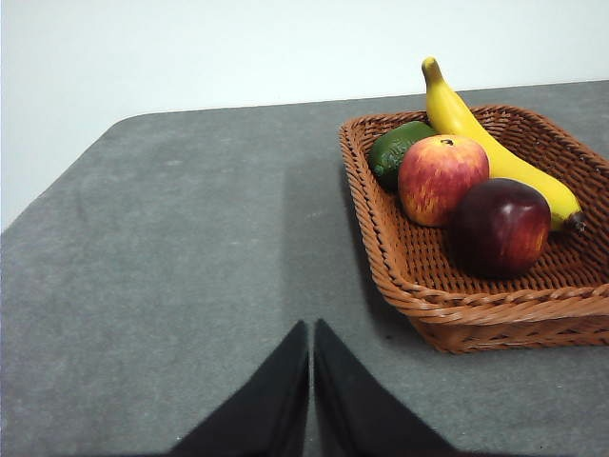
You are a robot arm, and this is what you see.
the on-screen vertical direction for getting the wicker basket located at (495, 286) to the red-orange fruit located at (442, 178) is up
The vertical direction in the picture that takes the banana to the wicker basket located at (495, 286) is down.
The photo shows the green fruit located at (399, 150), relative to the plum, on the left.
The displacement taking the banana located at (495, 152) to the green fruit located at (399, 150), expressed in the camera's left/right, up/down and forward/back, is 0.078 m left, 0.005 m up and 0.017 m forward.
